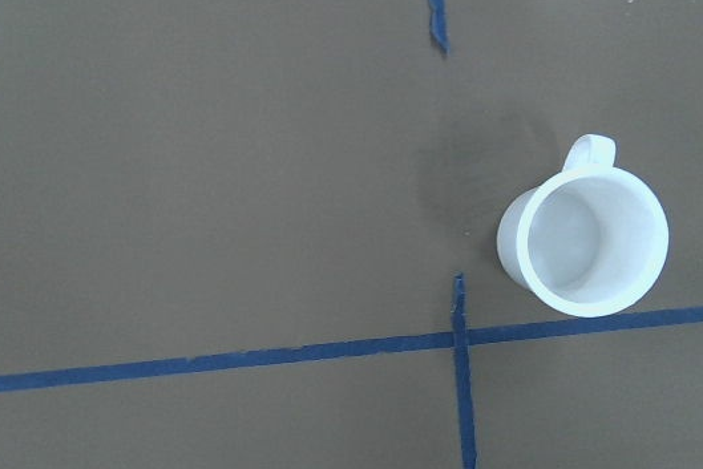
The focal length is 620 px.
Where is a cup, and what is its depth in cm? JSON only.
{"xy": [582, 242], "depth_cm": 37.5}
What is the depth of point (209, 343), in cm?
38.2
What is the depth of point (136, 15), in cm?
37.0
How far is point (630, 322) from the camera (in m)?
0.385
